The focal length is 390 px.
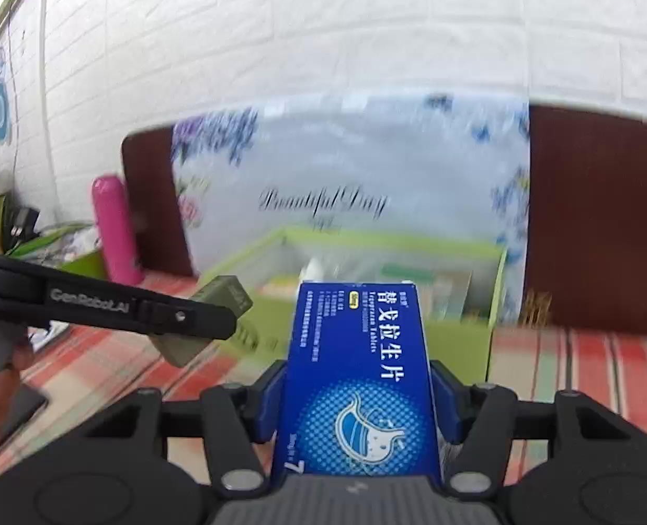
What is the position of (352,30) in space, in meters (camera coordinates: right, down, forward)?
(0.028, -0.267, 0.389)

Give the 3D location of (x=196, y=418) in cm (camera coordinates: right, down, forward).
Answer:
(-3.1, 3.6, 8.3)

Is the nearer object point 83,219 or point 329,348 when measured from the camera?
point 329,348

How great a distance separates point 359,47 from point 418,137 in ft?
0.425

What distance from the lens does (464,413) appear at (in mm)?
86

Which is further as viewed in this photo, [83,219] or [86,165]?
[83,219]

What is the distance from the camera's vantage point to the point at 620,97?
0.282 m

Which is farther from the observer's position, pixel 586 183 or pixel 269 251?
pixel 269 251

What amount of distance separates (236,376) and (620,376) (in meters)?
0.371

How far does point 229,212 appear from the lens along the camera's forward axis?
528 mm

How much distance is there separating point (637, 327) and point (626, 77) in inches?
10.81

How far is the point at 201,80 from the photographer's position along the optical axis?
505mm

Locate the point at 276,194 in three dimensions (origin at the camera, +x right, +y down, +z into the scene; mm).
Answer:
(-59, -86, 483)

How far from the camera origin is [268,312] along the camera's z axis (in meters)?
0.340

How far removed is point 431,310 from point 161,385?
0.277 meters

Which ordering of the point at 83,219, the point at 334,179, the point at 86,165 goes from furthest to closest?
1. the point at 83,219
2. the point at 86,165
3. the point at 334,179

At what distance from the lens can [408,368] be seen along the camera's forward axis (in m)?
0.114

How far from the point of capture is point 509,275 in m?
0.385

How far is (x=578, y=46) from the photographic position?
0.285 m

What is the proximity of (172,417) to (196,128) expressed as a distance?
50.6 cm

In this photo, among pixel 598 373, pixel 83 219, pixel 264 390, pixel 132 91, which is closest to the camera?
pixel 264 390

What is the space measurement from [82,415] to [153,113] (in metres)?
0.472

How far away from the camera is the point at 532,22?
298 mm
